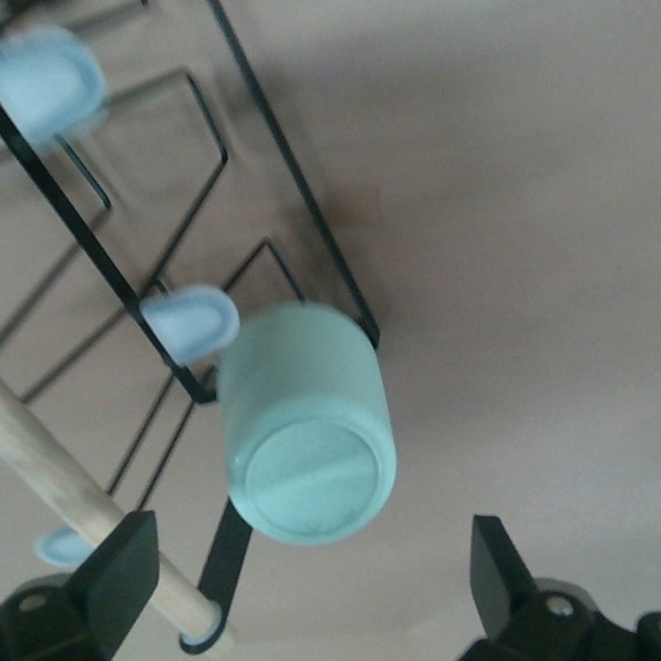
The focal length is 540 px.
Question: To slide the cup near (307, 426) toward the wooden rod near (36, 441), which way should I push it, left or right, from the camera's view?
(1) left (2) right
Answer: 1

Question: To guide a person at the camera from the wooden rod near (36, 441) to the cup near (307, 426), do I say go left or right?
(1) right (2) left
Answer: 1

